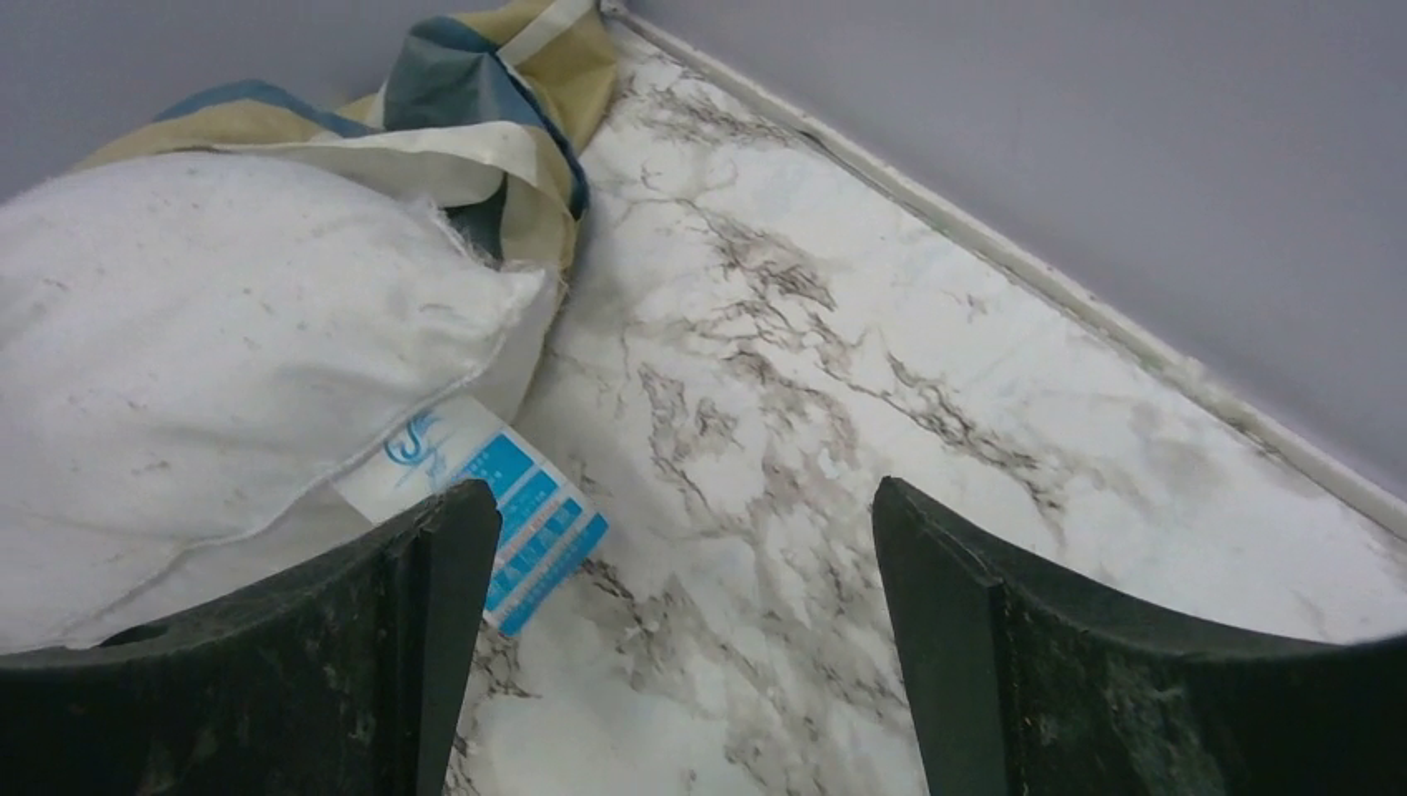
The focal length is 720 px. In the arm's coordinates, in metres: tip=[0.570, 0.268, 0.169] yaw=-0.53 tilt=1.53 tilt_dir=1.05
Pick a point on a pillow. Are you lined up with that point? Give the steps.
Pillow: at (251, 307)
Going straight down, the gripper lands at: (779, 693)
Error right in the image ≈ -0.126 m
Error up in the image ≈ 0.070 m
Image right, in the arm's axes = (cos(yaw), sin(yaw)) = (cos(-0.53), sin(-0.53)) = (0.863, -0.506)
Image up, in the arm's axes = (-sin(yaw), cos(yaw)) = (0.506, 0.863)
Move = error right × image right + error up × image up = -0.126 × (0.863, -0.506) + 0.070 × (0.506, 0.863) = (-0.073, 0.124) m
Goal = tip + move = (0.570, 0.268) + (-0.073, 0.124) = (0.497, 0.392) m
Length of the move = √((-0.073)² + 0.124²) = 0.144 m
Lined up (within 0.02 m)? 0.144 ≥ 0.02, so no
